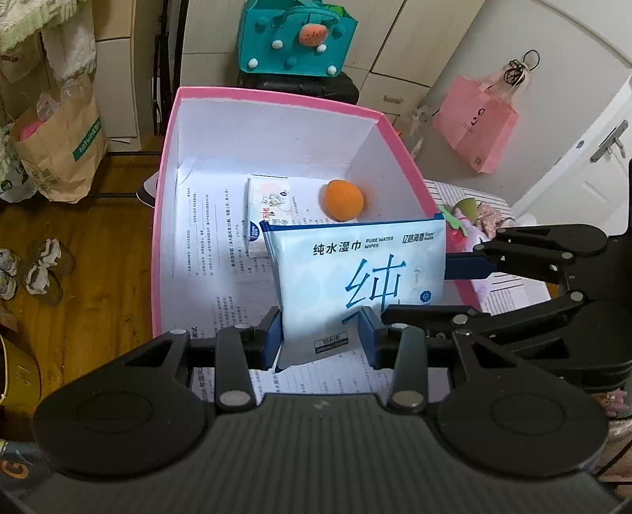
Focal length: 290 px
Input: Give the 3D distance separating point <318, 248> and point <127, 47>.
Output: 104.9 centimeters
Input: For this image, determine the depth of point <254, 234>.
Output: 25.4 centimeters
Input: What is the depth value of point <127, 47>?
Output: 65.9 centimeters
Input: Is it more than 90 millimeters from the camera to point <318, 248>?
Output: Yes
